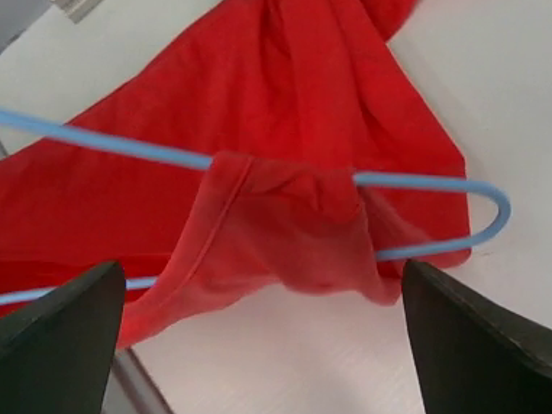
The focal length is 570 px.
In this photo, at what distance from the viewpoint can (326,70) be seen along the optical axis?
41.2 centimetres

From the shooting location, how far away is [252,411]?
15.30 inches

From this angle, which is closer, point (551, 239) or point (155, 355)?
point (551, 239)

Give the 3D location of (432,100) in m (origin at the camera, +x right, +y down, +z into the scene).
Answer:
(0.119, -0.081, 0.432)

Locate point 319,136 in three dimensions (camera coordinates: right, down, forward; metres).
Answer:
(0.031, -0.050, 0.405)

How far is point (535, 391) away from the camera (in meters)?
0.078

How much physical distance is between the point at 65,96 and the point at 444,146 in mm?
371

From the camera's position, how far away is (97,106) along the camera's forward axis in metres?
0.475

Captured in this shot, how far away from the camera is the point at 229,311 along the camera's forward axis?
16.57 inches

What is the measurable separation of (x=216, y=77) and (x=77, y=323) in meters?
0.359

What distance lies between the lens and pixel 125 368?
42.7cm

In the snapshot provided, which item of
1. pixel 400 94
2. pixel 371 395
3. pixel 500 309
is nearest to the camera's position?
pixel 500 309

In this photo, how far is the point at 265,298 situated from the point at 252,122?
0.447 feet

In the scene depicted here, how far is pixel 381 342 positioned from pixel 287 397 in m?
0.074

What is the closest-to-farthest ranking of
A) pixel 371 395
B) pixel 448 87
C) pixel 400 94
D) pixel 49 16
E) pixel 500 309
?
pixel 500 309, pixel 371 395, pixel 400 94, pixel 448 87, pixel 49 16

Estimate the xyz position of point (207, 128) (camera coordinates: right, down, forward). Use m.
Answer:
(-0.054, -0.062, 0.444)

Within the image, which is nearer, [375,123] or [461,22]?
[375,123]

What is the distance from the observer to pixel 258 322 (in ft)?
1.349

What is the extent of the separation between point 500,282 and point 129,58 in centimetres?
39.0

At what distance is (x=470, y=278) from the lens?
0.377 meters

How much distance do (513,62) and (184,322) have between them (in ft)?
1.032

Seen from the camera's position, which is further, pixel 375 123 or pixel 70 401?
pixel 375 123

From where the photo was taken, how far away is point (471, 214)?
0.392 m
